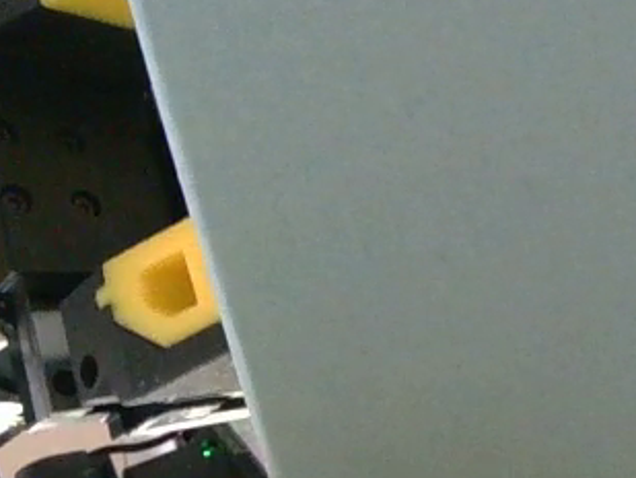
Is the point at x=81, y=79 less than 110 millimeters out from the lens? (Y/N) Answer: N
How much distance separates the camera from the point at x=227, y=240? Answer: 97 millimeters
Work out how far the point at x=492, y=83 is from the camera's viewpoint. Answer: 94 millimeters
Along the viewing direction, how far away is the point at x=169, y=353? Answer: 140 millimeters
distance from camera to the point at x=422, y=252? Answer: 95 millimeters
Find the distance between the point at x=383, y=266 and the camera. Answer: 95 millimeters
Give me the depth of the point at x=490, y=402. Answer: 92 millimeters
